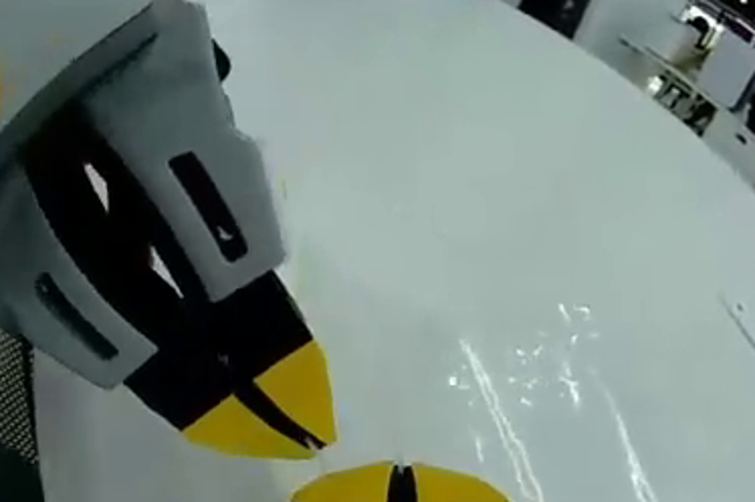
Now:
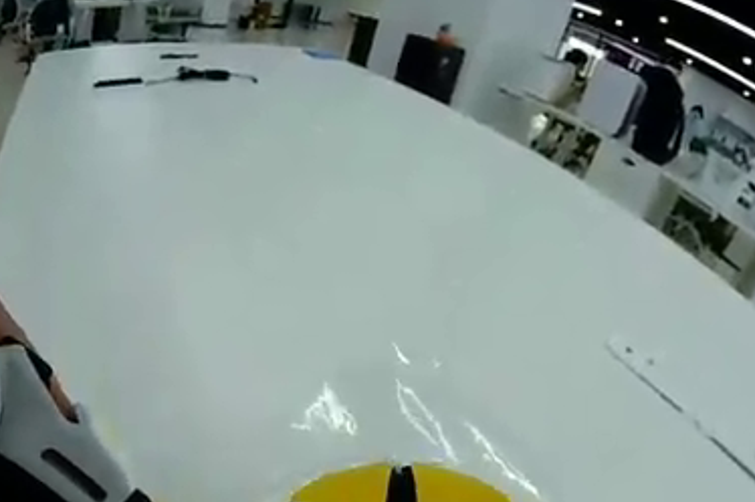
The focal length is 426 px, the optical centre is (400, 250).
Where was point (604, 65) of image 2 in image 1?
[727, 36]
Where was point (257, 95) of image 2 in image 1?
[384, 0]
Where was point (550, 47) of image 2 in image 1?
[674, 9]
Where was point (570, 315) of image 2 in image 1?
[689, 258]
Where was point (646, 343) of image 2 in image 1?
[754, 306]
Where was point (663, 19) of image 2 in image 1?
out of view
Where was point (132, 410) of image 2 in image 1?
hidden
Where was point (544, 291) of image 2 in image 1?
[666, 228]
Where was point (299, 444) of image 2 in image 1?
[419, 322]
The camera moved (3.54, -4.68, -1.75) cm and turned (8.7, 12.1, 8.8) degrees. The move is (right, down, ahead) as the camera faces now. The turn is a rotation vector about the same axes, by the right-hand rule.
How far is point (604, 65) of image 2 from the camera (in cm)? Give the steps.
Same point in image 1: (727, 36)
Lens distortion: too large to triangulate
Estimated depth ≈ 205.9 cm
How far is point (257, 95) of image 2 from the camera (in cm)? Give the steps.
Same point in image 1: (384, 0)
Lens distortion: too large to triangulate
Estimated depth ≈ 86.6 cm
